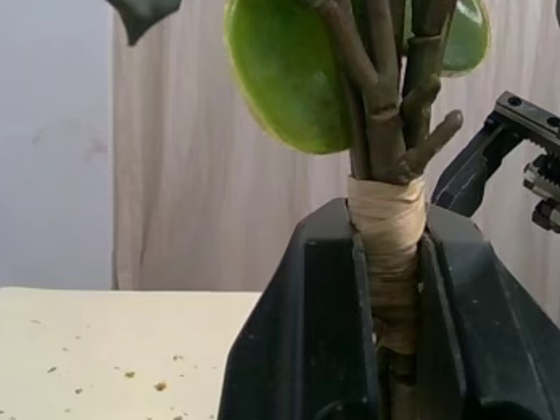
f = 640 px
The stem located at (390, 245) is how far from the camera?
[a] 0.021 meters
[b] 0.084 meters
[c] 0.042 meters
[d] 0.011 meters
[b] 0.084 meters
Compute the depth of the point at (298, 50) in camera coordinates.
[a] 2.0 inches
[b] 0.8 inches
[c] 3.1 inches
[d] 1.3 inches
[c] 3.1 inches
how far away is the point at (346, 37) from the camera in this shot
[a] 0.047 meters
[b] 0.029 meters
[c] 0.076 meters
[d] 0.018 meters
[c] 0.076 meters
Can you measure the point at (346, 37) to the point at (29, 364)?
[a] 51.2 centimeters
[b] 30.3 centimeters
[a] 51.2 centimeters
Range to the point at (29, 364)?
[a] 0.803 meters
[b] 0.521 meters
[b] 0.521 meters
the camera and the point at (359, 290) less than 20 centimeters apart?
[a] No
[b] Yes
[b] Yes
